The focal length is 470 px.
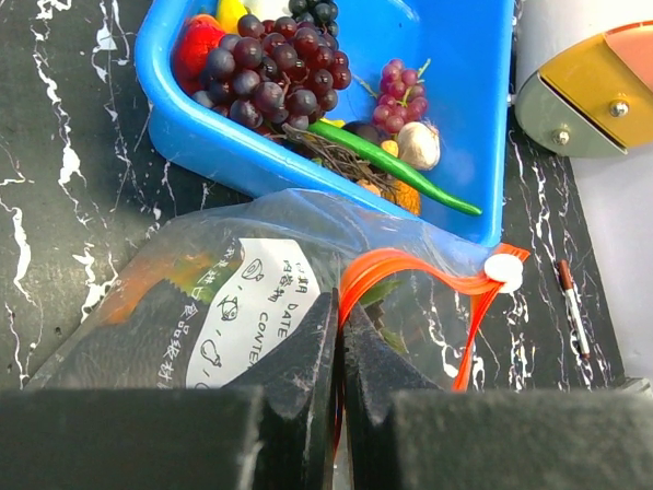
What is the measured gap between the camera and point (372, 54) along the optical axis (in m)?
0.538

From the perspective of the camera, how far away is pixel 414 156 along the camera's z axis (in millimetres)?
452

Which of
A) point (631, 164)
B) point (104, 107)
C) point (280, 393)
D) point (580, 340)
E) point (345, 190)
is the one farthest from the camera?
point (631, 164)

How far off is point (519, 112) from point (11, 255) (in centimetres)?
58.5

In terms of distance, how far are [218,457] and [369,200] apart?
29.7 cm

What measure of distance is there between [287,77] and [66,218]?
19.1 centimetres

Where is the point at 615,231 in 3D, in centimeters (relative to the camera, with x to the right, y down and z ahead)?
(47.2, -2.2, 74.8)

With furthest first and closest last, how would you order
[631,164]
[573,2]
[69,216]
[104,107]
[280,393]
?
[631,164] → [573,2] → [104,107] → [69,216] → [280,393]

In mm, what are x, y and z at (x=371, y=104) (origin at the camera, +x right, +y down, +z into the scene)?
(50, -154, 517)

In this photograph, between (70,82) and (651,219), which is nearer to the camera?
(70,82)

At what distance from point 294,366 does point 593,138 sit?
2.265 feet

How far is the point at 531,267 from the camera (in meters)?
0.633

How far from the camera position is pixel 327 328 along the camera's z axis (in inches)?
4.41

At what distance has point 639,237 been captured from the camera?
28.34 inches

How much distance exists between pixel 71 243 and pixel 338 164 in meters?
0.199

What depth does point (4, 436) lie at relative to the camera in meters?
0.033

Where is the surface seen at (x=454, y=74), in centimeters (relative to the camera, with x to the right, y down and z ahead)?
(14.0, -18.5, 50.9)

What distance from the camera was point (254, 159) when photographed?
289 millimetres

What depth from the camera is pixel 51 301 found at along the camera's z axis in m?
0.323

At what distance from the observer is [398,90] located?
498mm

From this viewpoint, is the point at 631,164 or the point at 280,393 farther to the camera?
the point at 631,164

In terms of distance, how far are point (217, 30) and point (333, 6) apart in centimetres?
15.3
